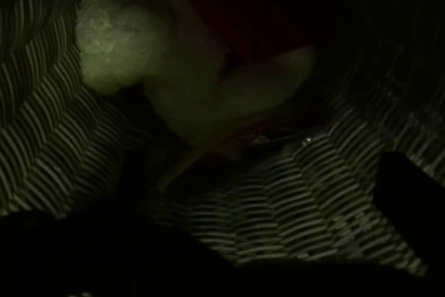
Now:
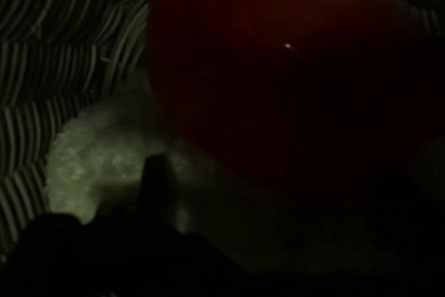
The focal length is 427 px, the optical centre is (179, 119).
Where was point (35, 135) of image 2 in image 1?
out of view
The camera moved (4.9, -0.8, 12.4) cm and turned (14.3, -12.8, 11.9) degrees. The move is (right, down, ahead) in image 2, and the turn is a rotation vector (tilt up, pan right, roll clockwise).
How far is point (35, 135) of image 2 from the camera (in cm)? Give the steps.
Same point in image 1: out of view, so can't triangulate
Depth by eye ≈ 18.0 cm
